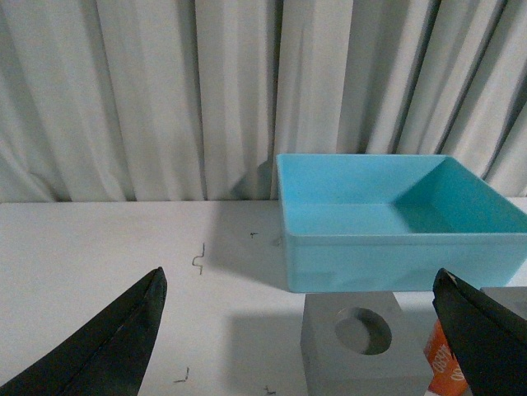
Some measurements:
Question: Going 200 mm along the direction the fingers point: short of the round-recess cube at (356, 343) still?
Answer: No

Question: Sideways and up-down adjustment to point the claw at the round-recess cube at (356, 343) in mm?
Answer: Right: 76 mm / down: 191 mm

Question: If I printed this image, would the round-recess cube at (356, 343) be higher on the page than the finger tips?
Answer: No

